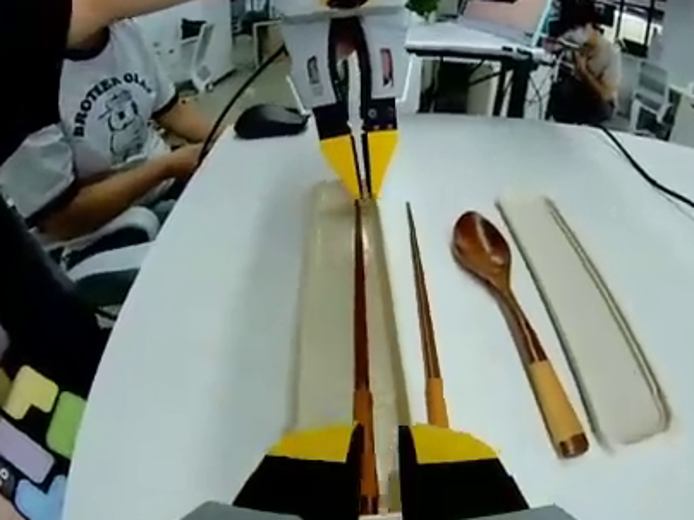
Quick one: the spot at pixel (263, 407) nearer the lens than the spot at pixel (273, 193)?
yes
Distance between the spot at pixel (368, 323) and the spot at pixel (665, 126) please
Use a full sentence.
The actual distance between the spot at pixel (368, 323) and the spot at pixel (665, 126) is close to 347.2 cm.
In this picture, how far from the camera is the spot at pixel (552, 328)? Use a full sentence.
The spot at pixel (552, 328) is at a depth of 19.0 cm.
Which is further into the scene, the spot at pixel (492, 160) or the spot at pixel (665, 126)? Use a full sentence.
Of the spot at pixel (492, 160) and the spot at pixel (665, 126), the one with the larger depth is the spot at pixel (665, 126).
Between the spot at pixel (492, 160) and the spot at pixel (263, 407), what's the distance? Use a full sentence.
In the real scene, the spot at pixel (492, 160) and the spot at pixel (263, 407) are separated by 34.0 cm, point to point.
Please report the distance between the lens and the spot at pixel (248, 287). Use a full sentence.
In camera coordinates, the spot at pixel (248, 287) has a depth of 22.6 cm.
Let me know the depth of the spot at pixel (368, 323). Use a full sentence.
The estimated depth of the spot at pixel (368, 323) from the camera is 20.1 cm.
